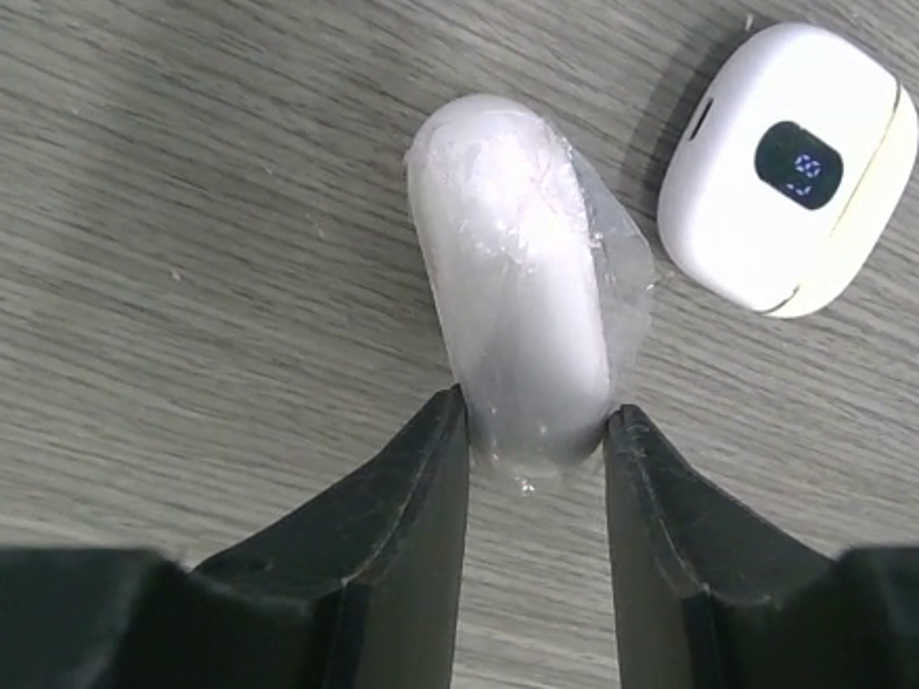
Can the hand, opened 1 inch, get around the white charging case seen at (792,164)? Reply YES or NO.
NO

What is the depth value of the white charging case seen at (792,164)?
About 5.8 inches from the camera.

